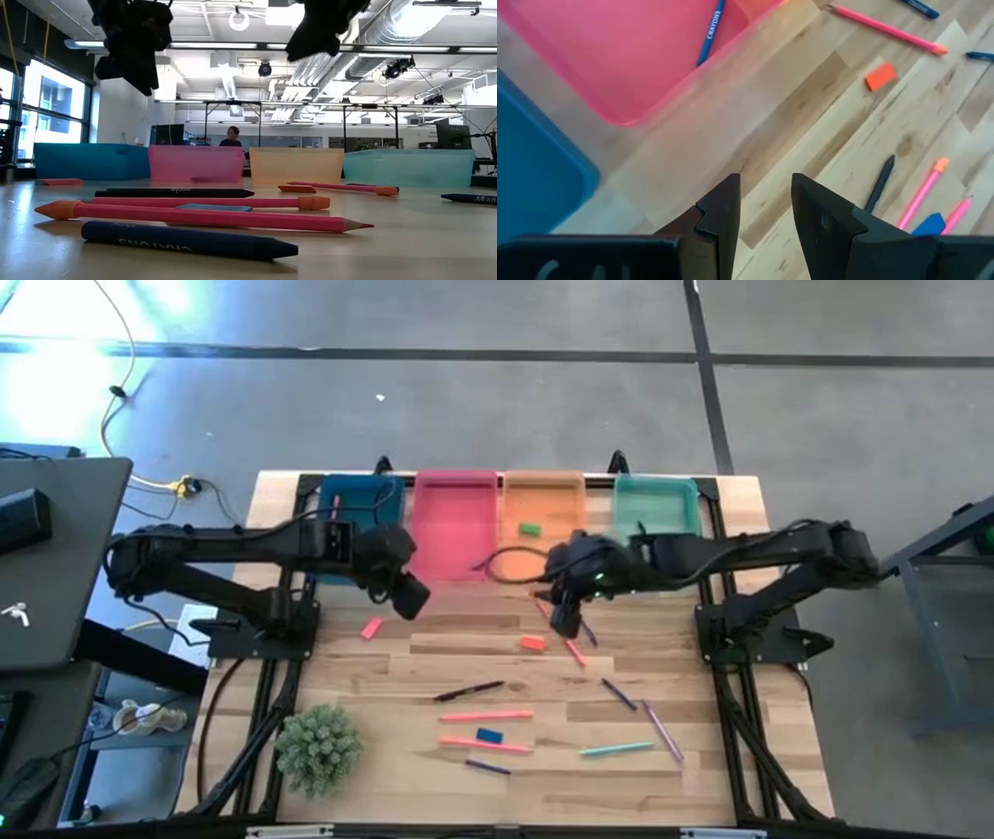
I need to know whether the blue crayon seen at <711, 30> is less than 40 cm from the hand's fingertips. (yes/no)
yes
